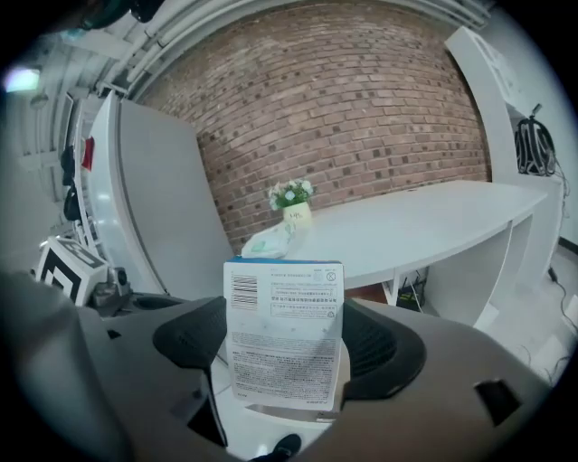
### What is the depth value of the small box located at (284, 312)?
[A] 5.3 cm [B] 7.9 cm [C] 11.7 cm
B

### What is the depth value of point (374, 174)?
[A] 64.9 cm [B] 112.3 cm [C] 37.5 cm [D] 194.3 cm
A

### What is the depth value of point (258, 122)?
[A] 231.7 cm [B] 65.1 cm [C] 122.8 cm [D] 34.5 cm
B

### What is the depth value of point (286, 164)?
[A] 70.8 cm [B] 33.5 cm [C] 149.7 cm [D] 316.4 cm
A

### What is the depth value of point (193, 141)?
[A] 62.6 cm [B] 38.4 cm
A

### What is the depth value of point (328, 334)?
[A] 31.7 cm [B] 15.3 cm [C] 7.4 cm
C

